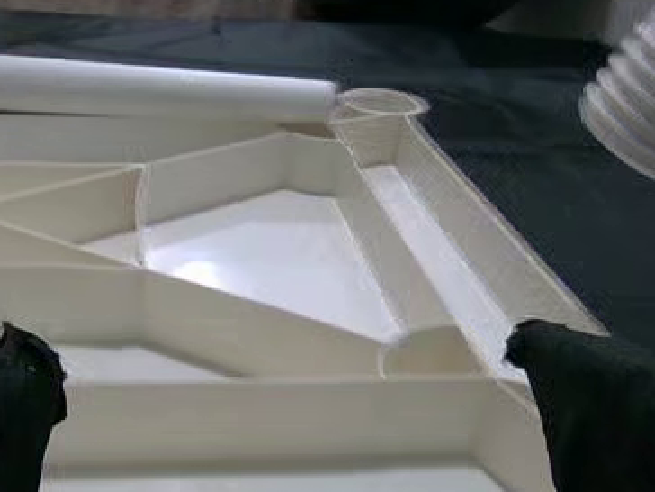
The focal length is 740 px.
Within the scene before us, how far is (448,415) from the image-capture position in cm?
18.1

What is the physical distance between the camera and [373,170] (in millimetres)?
377

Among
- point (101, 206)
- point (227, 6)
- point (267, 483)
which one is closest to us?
point (267, 483)

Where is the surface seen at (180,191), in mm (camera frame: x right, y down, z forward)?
(-61, -22, 300)

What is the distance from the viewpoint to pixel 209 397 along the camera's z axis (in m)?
0.166

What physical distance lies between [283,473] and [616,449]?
109 mm

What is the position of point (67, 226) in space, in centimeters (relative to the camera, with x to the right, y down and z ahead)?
(-10.0, -0.8, 27.1)

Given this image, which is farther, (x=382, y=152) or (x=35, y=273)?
(x=382, y=152)

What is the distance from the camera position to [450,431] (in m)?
0.182

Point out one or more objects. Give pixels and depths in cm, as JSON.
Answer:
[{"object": "tabletop", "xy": [200, 453], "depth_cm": 17.0}]

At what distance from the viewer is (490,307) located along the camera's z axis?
0.860 ft

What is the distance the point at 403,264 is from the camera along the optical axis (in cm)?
25.4

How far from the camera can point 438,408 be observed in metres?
0.179

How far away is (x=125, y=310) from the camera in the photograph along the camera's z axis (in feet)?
0.707

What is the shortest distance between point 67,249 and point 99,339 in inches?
1.34

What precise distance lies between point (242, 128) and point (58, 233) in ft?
0.380

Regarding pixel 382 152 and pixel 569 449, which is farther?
pixel 382 152

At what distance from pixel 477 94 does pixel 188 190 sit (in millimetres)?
308
